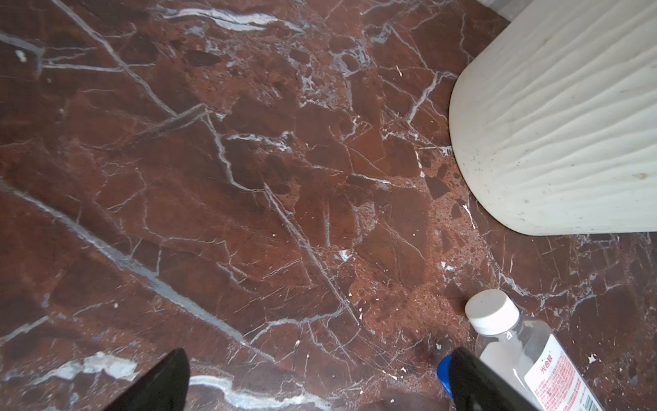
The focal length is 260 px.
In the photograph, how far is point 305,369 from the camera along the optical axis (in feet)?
0.677

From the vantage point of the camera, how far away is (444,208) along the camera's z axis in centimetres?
28.5

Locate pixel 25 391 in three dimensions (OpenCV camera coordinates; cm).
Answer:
(-18.6, 10.6, 15.1)

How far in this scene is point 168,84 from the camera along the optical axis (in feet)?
0.706

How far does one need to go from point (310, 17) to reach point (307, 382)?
319 millimetres

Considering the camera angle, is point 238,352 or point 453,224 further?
point 453,224

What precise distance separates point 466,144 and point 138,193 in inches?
12.05

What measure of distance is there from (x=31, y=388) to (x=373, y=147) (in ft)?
0.992

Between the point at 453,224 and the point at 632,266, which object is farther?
the point at 632,266

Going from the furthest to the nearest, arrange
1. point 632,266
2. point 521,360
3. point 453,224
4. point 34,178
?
point 632,266 → point 453,224 → point 521,360 → point 34,178

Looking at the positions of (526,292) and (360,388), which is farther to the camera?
(526,292)

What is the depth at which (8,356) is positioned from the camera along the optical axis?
15.1cm

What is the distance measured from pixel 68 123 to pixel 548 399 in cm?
42.8

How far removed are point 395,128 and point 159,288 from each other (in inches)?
9.98

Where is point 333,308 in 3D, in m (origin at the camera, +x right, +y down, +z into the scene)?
(0.004, 0.083, 0.224)

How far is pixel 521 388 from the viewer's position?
8.75 inches

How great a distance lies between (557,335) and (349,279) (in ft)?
0.859

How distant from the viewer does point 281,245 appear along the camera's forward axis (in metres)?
0.220

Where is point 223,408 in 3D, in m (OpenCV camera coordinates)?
(-0.076, 0.137, 0.183)

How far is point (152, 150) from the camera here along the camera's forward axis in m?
0.201

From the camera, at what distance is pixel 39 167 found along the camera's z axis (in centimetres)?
17.5

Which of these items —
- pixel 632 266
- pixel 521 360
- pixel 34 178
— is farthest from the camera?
pixel 632 266

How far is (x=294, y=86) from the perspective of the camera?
9.98 inches
